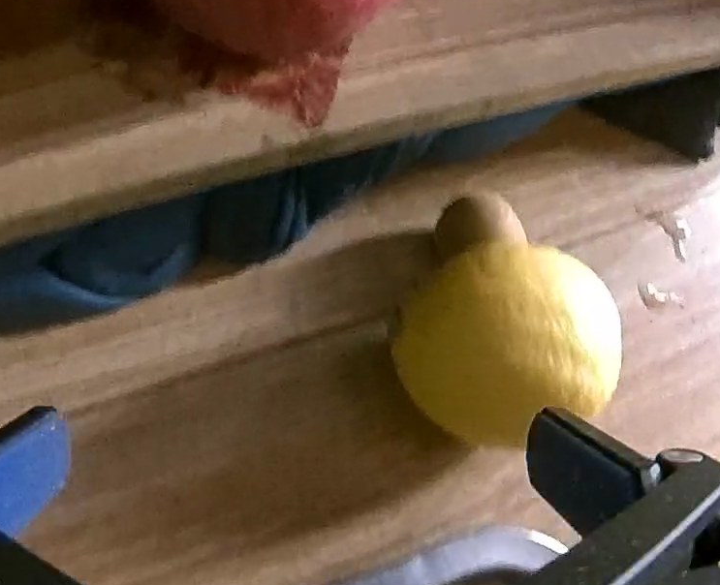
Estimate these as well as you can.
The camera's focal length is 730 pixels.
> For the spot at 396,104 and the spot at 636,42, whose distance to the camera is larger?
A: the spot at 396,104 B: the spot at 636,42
B
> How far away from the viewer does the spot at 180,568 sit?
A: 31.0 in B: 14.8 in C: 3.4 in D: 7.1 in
D
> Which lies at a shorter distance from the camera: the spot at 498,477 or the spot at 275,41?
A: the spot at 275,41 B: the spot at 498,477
A
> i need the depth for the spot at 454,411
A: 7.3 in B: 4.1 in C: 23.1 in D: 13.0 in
A
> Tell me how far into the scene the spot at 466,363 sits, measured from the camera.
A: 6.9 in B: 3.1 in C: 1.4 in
A
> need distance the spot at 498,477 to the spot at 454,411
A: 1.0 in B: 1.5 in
B
